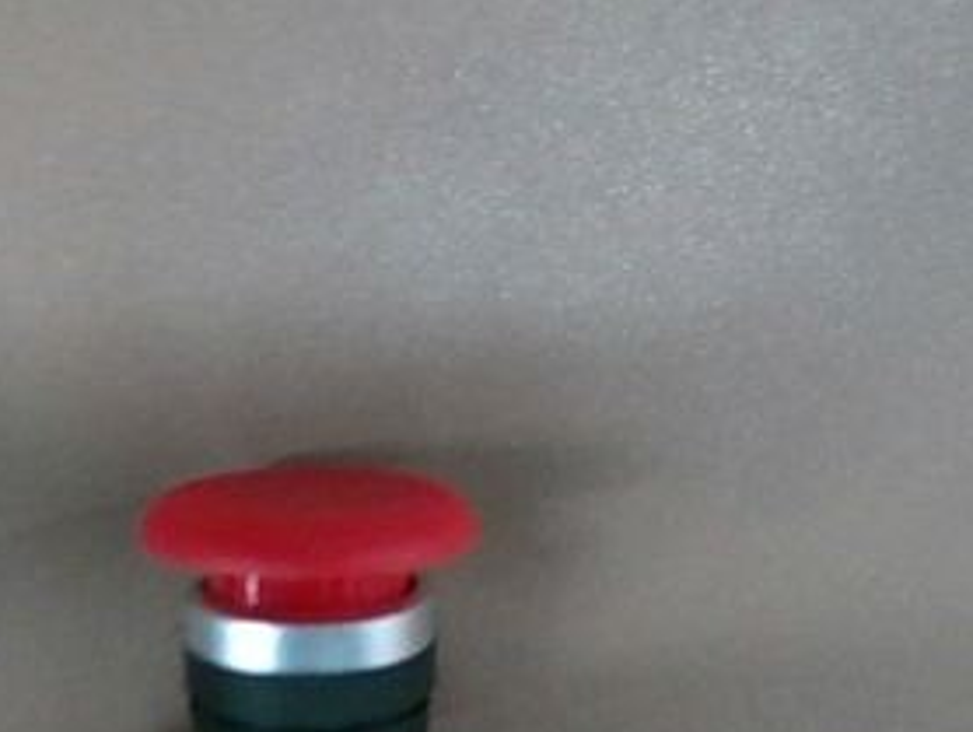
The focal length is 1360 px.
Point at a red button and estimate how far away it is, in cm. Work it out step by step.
Position in the image: (288, 544)
Edge pixels: (145, 544), (470, 544)
Span in pixels = 470 - 145 = 325 px
Real span ≈ 3.9 cm
Depth = focal length * real span / span in pixels = 1360 * 3.9 / 325 = 16.3 cm
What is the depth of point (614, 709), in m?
0.184
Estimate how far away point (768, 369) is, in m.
0.180
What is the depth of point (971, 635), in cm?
18.2
